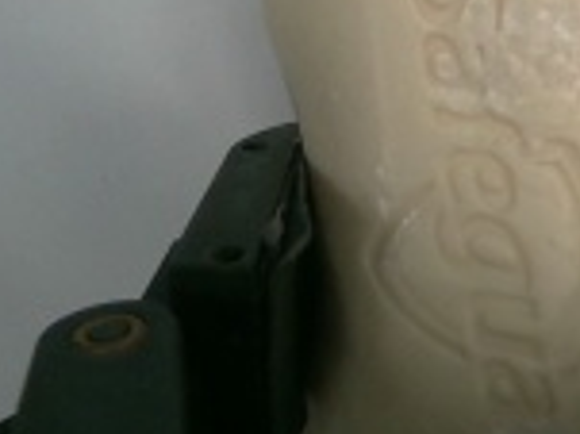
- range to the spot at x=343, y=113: 8 cm
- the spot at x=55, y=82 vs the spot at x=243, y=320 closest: The spot at x=243, y=320
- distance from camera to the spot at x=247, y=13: 14 cm
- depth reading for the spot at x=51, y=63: 14 cm
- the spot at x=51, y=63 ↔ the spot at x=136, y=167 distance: 2 cm
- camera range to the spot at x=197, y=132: 14 cm
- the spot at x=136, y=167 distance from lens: 14 cm
